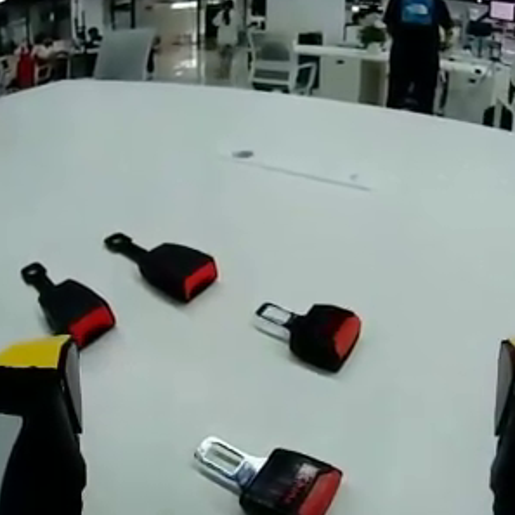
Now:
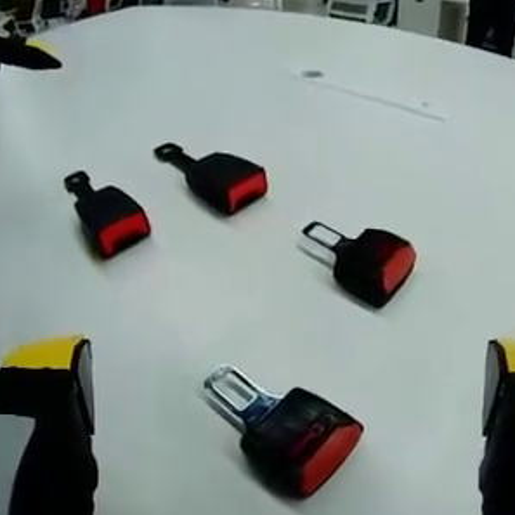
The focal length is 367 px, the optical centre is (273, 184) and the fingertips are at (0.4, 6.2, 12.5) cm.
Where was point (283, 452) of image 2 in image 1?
[278, 503]
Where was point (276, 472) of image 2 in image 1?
out of view
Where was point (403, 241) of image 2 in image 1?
[348, 312]
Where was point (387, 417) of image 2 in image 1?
[362, 461]
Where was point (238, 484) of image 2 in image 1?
out of view
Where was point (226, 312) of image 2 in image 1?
[199, 392]
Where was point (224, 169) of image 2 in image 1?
[176, 259]
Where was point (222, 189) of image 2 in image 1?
[177, 279]
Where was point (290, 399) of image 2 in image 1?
[274, 459]
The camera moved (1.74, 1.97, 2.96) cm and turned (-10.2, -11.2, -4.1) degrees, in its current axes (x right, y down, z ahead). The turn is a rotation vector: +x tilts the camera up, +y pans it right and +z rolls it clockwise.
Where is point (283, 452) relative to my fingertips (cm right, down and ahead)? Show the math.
Match in image 1: (278, 503)
Lens distortion: too large to triangulate
Depth ≈ 13.7 cm
Right of the camera ≈ 0.5 cm
Down from the camera ≈ 12.4 cm
Offset = (right, down, depth) − fingertips = (0.5, 12.4, 13.7) − (0.4, 6.2, 12.5) = (0.1, 6.2, 1.2) cm
Between the fingers? no
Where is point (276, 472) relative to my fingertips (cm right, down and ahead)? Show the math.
Match in image 1: out of view, so can't triangulate
Depth ≈ 13.6 cm
Right of the camera ≈ 0.1 cm
Down from the camera ≈ 13.8 cm
Offset = (right, down, depth) − fingertips = (0.1, 13.8, 13.6) − (0.4, 6.2, 12.5) = (-0.3, 7.6, 1.1) cm
Between the fingers? no
